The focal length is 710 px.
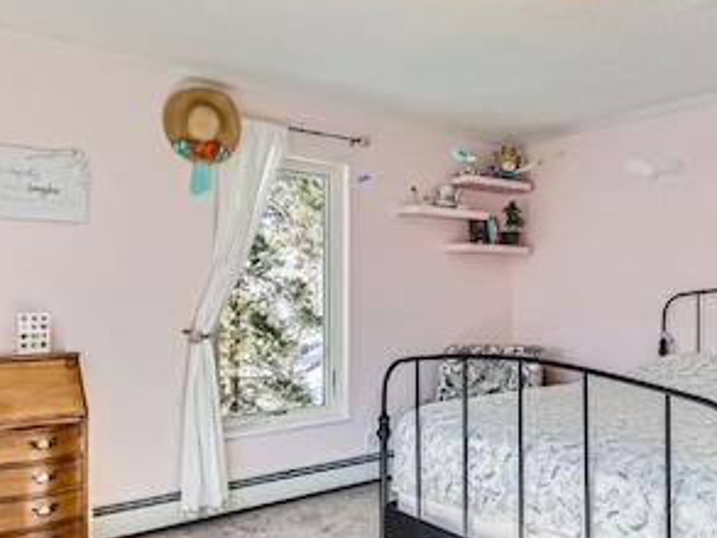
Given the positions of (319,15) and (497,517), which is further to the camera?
(319,15)

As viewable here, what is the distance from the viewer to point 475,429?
2446mm

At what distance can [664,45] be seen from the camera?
3030 millimetres

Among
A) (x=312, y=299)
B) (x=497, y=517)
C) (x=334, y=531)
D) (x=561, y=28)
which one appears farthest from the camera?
(x=312, y=299)

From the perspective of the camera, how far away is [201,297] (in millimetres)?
3998

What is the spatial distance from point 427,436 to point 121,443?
179 cm

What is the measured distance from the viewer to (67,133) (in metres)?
3.70

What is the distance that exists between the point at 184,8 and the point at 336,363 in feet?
7.10

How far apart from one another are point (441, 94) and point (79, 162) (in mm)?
1848

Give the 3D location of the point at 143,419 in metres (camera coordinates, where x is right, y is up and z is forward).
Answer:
(-1.02, -0.76, 3.83)

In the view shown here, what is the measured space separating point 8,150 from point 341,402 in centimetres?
212

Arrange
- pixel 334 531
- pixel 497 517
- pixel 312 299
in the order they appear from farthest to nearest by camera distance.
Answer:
1. pixel 312 299
2. pixel 334 531
3. pixel 497 517

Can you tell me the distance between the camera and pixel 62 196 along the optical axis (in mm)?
3679

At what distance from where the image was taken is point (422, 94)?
4.12m

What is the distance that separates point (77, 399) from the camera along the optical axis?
11.0ft

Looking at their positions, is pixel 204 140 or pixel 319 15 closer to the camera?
pixel 319 15

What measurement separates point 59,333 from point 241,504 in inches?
50.9

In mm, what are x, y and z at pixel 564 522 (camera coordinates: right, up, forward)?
(613, -761, 2012)

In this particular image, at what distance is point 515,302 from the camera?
16.8ft

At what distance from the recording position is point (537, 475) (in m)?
2.13

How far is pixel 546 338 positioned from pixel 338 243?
1582 millimetres

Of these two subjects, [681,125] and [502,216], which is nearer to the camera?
[681,125]

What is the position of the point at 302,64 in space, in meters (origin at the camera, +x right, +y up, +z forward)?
(-0.24, 1.01, 3.75)
